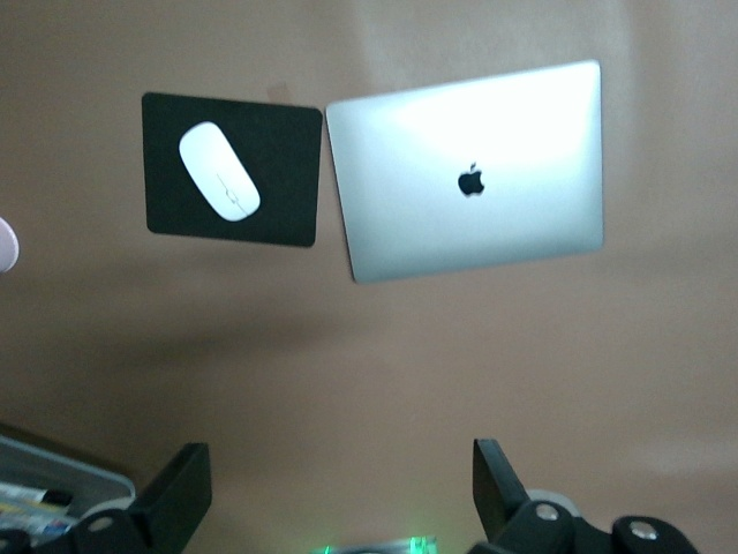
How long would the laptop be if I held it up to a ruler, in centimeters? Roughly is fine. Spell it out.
Thirty centimetres
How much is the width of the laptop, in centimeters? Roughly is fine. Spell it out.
Twenty-one centimetres
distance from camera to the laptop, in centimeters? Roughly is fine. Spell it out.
Fifty-one centimetres
